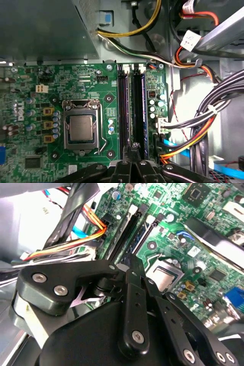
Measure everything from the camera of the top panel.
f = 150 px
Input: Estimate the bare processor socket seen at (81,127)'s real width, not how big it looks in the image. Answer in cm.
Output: About 3.0 cm, judging by the image.
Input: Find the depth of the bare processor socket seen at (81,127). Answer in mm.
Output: 200 mm or so.
